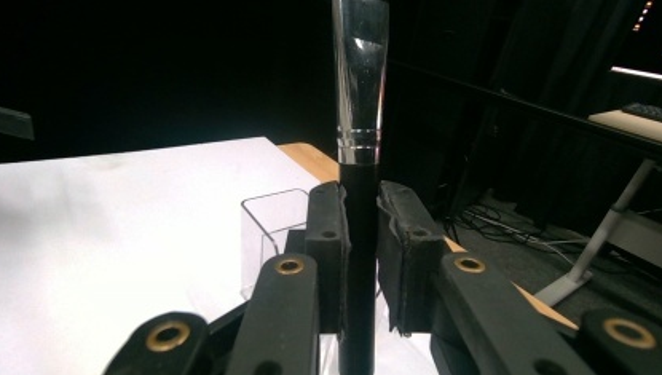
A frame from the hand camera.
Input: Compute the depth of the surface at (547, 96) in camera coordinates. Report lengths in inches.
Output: approximately 70.6 in
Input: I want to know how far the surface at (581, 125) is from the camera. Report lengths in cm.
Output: approximately 89.6 cm
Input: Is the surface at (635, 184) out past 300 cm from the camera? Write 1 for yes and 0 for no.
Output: 0
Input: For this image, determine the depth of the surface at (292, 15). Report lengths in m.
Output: approximately 1.128 m
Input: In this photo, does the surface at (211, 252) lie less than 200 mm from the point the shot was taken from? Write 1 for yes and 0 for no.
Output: 0
